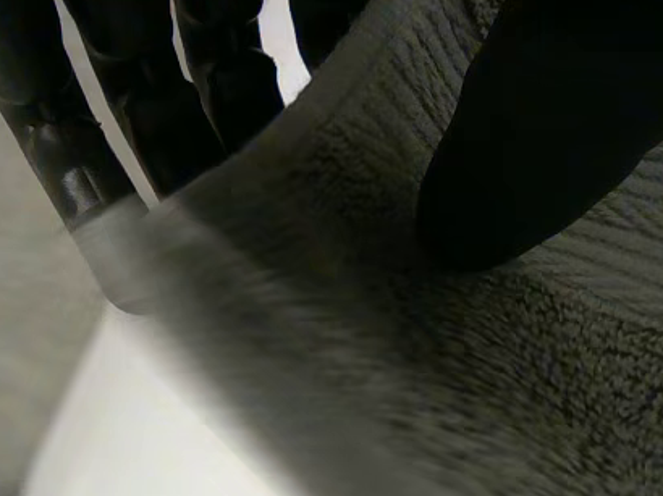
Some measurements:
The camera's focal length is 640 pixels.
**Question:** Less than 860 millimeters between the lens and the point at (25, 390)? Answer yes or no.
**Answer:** Yes.

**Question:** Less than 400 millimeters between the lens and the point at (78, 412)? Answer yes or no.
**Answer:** No.

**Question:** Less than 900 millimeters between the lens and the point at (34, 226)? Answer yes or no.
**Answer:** Yes.

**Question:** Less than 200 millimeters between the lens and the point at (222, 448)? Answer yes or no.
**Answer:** No.

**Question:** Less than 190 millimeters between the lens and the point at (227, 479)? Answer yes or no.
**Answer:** No.

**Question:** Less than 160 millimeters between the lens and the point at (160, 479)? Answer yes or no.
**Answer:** No.

